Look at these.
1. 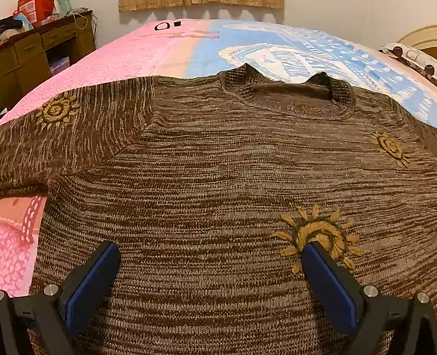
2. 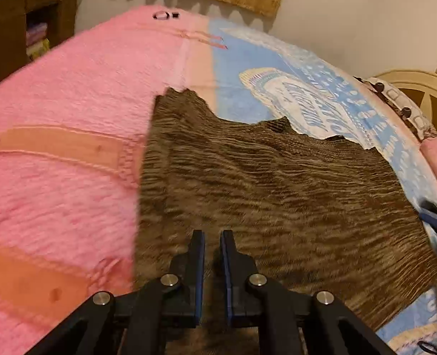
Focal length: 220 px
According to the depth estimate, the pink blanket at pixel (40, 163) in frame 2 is 127 mm from the camera.
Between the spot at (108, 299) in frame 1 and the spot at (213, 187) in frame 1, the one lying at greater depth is the spot at (213, 187) in frame 1.
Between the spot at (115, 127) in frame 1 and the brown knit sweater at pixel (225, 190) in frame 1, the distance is 116 mm.
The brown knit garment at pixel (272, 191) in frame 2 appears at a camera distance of 172 mm.
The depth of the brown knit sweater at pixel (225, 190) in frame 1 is 130 mm.
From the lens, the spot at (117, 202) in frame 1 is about 120 mm away.
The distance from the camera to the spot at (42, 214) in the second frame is 106 mm.
